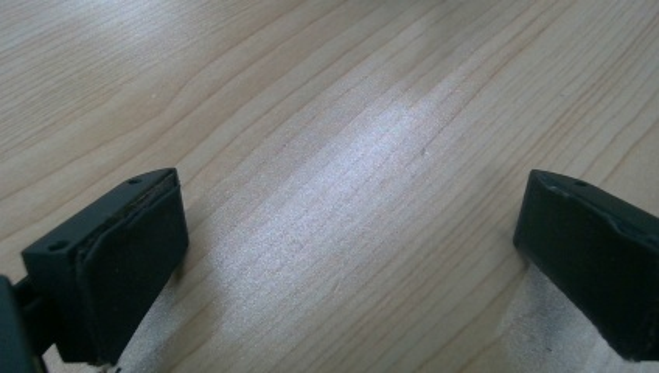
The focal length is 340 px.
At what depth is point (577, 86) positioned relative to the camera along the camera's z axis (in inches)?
4.73

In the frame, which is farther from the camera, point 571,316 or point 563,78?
point 563,78

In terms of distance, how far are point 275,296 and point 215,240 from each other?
24 mm

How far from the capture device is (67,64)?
12.0cm

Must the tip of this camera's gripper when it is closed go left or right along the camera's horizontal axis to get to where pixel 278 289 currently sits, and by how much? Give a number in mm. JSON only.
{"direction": "left", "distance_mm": 24}

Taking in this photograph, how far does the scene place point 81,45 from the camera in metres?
0.123

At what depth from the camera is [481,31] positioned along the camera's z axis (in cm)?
12.9

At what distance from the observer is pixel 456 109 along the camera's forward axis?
11.5cm

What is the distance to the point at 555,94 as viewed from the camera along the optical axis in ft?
0.389

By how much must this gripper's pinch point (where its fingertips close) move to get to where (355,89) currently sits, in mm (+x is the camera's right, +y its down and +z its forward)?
(-1, -36, 6)

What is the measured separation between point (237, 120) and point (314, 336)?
0.071 metres

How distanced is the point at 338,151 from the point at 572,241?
0.215ft

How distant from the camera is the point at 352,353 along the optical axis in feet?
0.282

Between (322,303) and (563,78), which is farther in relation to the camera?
(563,78)

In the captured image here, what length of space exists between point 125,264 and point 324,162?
0.061m

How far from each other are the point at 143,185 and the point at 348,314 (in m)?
0.059

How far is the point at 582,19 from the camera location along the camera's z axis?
0.133m

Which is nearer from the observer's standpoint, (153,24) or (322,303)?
(322,303)

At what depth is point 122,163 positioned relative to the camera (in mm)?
105

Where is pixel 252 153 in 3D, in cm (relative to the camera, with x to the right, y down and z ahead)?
(-2.5, -1.1, 10.8)

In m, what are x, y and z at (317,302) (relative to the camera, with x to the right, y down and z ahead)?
(-0.003, 0.031, 0.091)

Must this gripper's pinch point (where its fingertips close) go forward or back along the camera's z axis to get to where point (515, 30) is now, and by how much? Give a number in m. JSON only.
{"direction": "forward", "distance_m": 0.019}

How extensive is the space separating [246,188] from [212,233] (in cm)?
1.7

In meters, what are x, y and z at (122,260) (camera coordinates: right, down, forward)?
(-0.039, 0.014, 0.062)

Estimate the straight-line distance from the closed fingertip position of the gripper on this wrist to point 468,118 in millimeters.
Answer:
45
